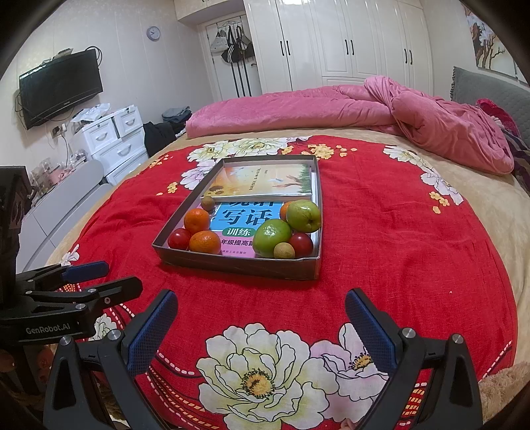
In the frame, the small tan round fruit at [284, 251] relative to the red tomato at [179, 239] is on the right.
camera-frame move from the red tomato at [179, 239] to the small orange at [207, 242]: 4 cm right, 0 cm down and 1 cm back
